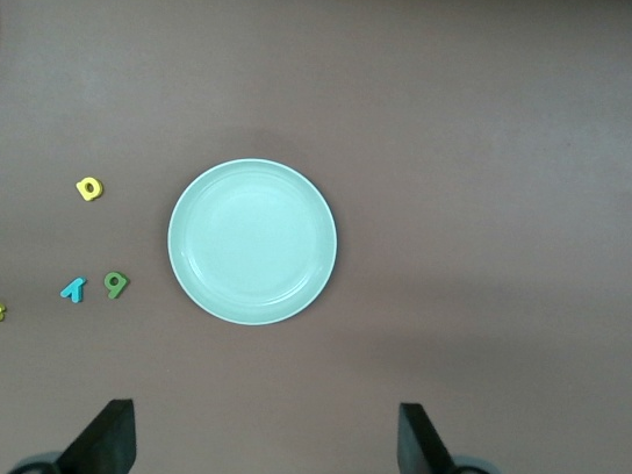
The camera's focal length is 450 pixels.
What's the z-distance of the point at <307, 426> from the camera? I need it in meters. Its depth is about 0.594 m.
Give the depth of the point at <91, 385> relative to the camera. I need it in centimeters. Approximately 57.3 cm.
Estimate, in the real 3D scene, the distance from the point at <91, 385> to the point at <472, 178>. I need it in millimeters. My estimate is 554 mm.
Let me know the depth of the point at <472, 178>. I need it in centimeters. The camera is 55.4 cm from the point at <472, 178>.
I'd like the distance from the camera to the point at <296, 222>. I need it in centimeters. That's 54.6 cm.
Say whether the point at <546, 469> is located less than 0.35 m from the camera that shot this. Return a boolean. False
